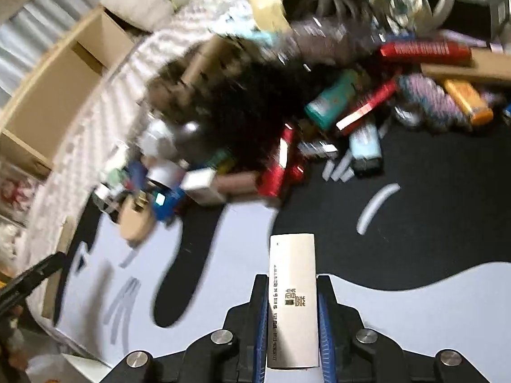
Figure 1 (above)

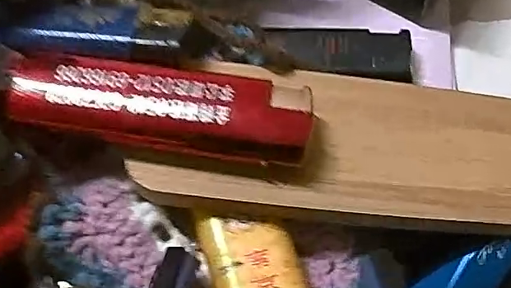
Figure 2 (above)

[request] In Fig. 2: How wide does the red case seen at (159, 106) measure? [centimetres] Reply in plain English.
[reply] Side to side, the width of the red case seen at (159, 106) is about 2.0 cm.
